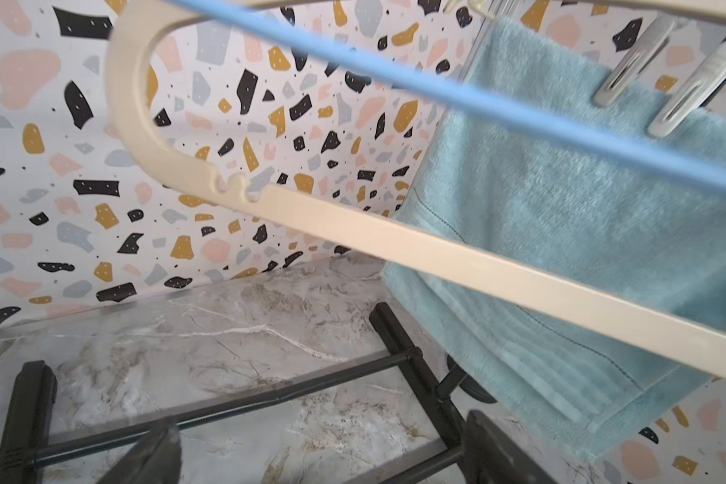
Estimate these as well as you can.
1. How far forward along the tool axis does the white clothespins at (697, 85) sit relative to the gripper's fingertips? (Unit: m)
0.180 metres in the pointing direction.
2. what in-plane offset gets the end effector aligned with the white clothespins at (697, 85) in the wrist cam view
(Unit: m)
Go 0.254 metres to the right and 0.076 metres up.
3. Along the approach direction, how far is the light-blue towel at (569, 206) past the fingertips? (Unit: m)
Approximately 0.206 metres.
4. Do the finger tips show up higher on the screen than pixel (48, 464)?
Yes.
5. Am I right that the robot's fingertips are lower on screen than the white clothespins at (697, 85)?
Yes.
